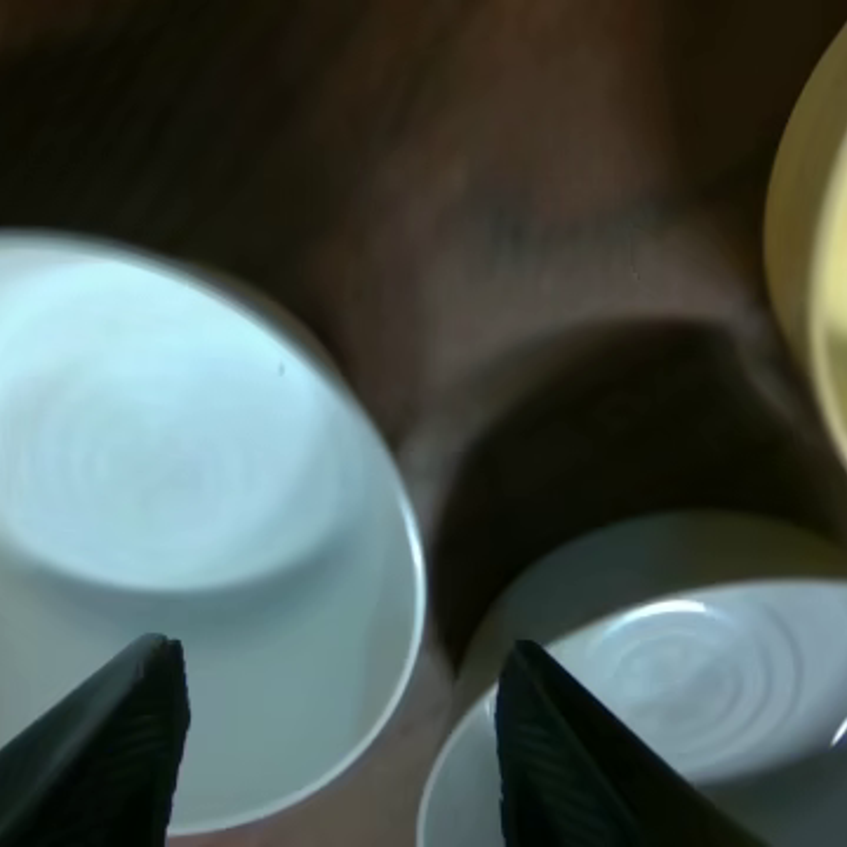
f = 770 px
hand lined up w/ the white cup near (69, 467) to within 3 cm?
Nope.
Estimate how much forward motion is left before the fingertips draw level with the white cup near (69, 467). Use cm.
8.4 cm.
